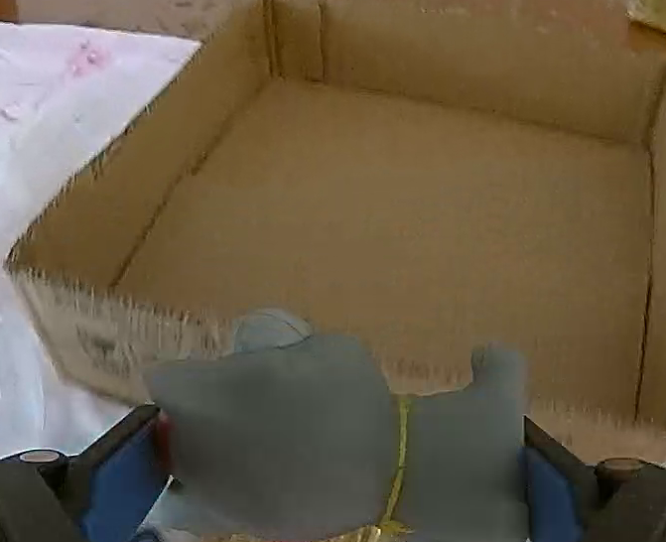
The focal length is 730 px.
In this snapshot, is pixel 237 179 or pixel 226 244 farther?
pixel 237 179

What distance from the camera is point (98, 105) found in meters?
0.453

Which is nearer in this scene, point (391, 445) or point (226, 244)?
point (391, 445)

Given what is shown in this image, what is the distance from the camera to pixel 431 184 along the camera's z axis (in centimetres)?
38.3

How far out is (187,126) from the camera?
1.226ft

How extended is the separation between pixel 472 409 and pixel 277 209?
26.1 centimetres

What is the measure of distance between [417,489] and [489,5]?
1.654 feet

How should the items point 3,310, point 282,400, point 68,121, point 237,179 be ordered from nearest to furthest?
point 282,400 → point 3,310 → point 237,179 → point 68,121

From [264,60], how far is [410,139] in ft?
0.345

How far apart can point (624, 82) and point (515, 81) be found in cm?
6.3

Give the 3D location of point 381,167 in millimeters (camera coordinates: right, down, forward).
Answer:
(26, -55, 393)

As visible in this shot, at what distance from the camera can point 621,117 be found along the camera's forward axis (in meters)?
0.396

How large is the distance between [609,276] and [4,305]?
0.295 m

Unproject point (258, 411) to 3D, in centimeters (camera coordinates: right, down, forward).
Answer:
(-1.2, 2.2, 11.6)

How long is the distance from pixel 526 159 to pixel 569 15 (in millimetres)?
213

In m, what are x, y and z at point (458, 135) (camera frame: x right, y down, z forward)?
(0.071, -0.077, 0.413)

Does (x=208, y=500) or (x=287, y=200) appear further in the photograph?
(x=287, y=200)

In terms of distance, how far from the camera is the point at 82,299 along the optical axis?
255 millimetres

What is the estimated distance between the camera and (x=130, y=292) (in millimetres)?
334

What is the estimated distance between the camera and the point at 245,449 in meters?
0.117

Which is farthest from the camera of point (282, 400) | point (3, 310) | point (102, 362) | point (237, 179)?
point (237, 179)

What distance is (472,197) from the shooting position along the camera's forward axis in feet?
1.233

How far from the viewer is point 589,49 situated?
37.8cm
